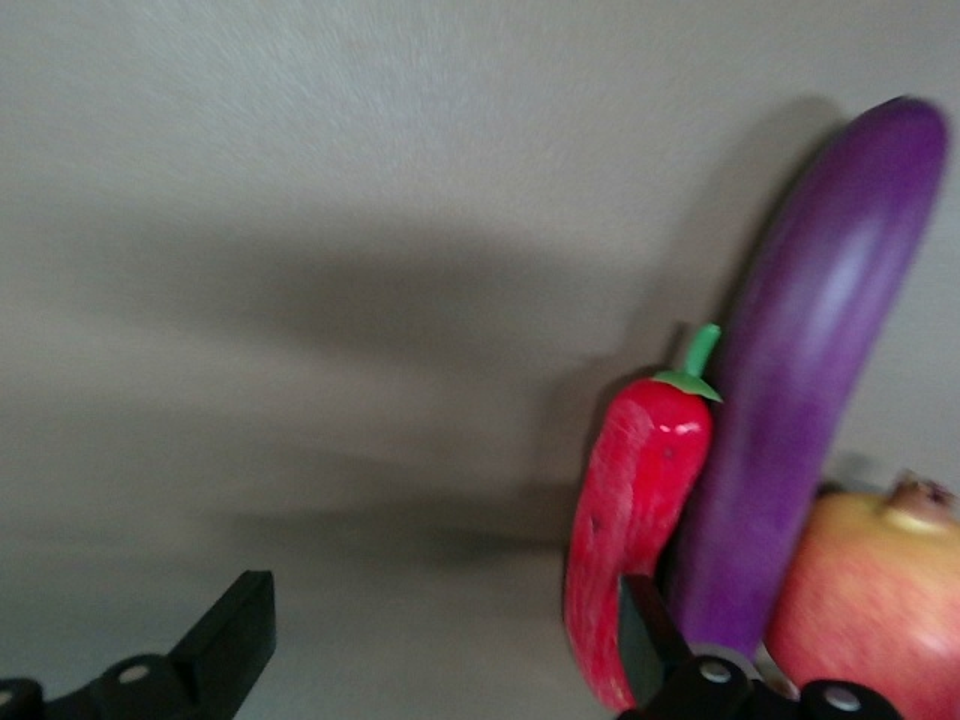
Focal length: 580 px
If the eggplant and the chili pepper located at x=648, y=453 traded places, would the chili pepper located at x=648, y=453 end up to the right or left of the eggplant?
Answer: right
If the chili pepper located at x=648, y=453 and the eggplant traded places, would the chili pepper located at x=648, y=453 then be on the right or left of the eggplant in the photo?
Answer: right
